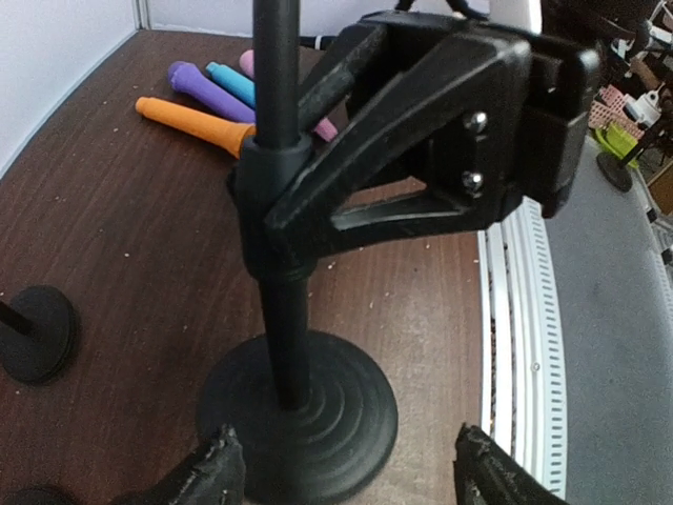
To point my fingers straight at the orange microphone @ (x=225, y=134), up or down in my image?
up
Robot, how far forward along the tool axis is the clip stand @ (x=38, y=321) from your fingertips, in cm? Leave out the unit.
15.3
Which direction and how far sideways to align the fingertips with the orange microphone @ (x=225, y=134), in cm? Leave out the unit. Positive means right.
-15.6
The orange microphone @ (x=225, y=134): how far in front of the fingers, along the direction the hand points, in cm? Leave out the unit.
37.3
Work out how far left or right the clip stand @ (x=38, y=321) is from the claw. I need it in cm. Leave out the unit. Use signs: + is right.
-32.0
